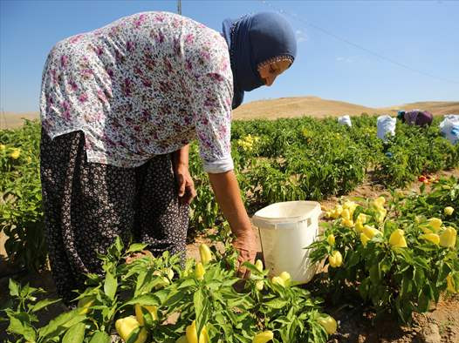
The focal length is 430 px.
[request] Is the camera more than 6 ft away from point [185, 50]? Write 1 for yes and 0 for no.
[reply] 0
[request] Estimate the distance between the camera and the white plastic bucket.
[reply] The camera is 6.2 ft from the white plastic bucket.
[request] Camera distance of the navy blue headscarf?
[reply] Maybe 4.2 ft.
